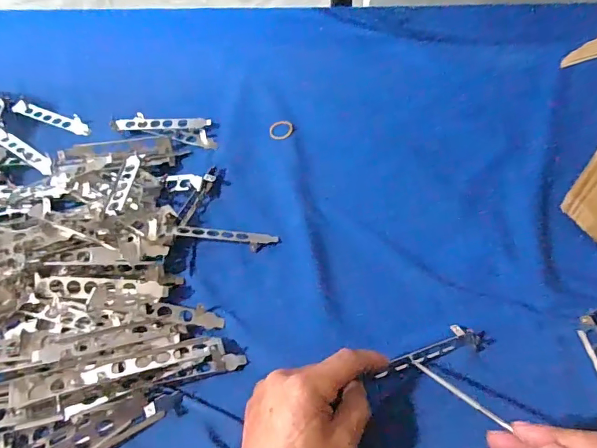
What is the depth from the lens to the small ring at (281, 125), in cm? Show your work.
Edges: (268, 130), (294, 130)
True size across the view ~ 3.2 cm
Apparent size = 294 - 268 = 26 px
Focal length ~ 450 px
Distance from the camera = focal length * true size / apparent size = 450 * 3.2 / 26 = 55.4 cm
